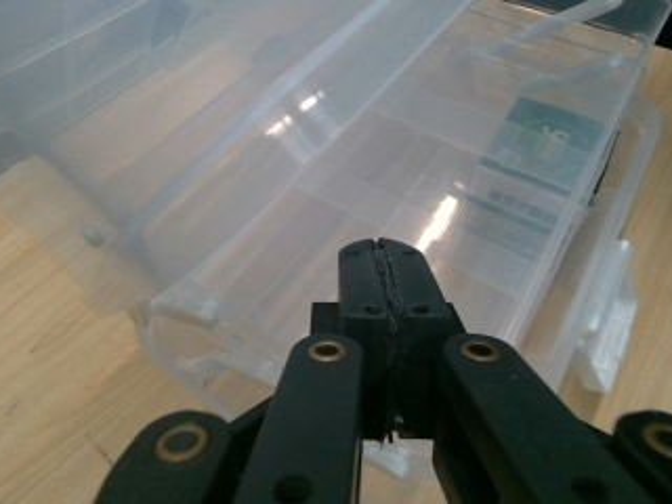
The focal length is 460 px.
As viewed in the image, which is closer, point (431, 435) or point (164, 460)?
point (164, 460)

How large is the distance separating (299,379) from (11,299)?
1.208ft

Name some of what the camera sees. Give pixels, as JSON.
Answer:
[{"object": "tray wall", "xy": [229, 211]}]

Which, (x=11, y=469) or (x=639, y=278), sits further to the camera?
(x=639, y=278)

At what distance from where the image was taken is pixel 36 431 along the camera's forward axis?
11.33 inches

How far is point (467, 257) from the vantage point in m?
0.342

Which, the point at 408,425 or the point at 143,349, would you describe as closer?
the point at 408,425

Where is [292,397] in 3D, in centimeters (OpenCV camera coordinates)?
(-0.6, 2.0, 6.3)

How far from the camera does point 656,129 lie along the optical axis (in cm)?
29.4

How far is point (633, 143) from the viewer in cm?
30.4

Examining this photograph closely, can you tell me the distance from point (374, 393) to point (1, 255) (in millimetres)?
401

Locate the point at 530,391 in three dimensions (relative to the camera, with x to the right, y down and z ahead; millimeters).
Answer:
(27, 20, 64)

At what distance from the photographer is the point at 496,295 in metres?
0.323

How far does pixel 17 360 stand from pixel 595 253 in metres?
0.379

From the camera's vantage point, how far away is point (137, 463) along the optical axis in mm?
54

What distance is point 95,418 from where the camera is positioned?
293 mm

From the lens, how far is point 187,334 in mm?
326

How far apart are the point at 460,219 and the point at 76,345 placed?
30.1 centimetres
